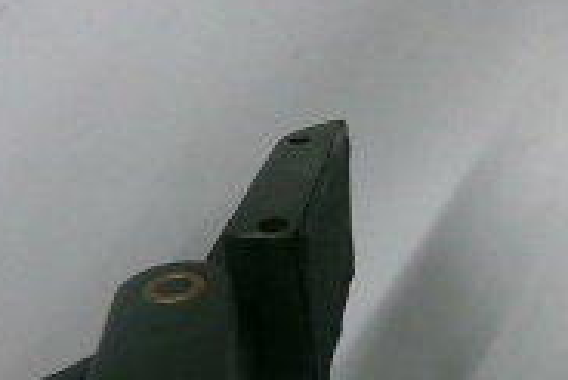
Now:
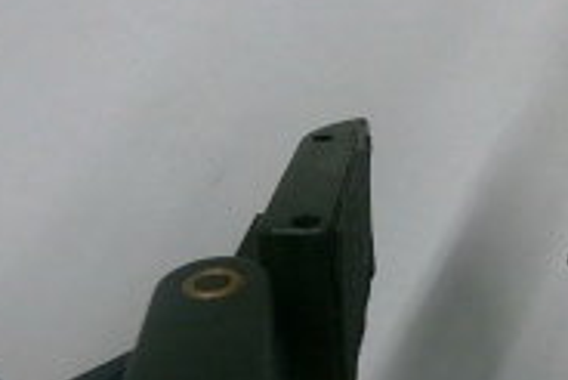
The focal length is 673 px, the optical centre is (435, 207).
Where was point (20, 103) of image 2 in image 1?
out of view
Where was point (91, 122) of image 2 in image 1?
out of view
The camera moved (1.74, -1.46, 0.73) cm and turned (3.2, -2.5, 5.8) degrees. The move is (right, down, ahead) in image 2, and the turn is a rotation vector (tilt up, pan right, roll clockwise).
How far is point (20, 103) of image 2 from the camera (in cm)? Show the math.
Match in image 1: out of view, so can't triangulate
Depth by eye: about 14.7 cm
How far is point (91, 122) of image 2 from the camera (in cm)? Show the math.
Match in image 1: out of view, so can't triangulate
Depth by eye: about 14.6 cm
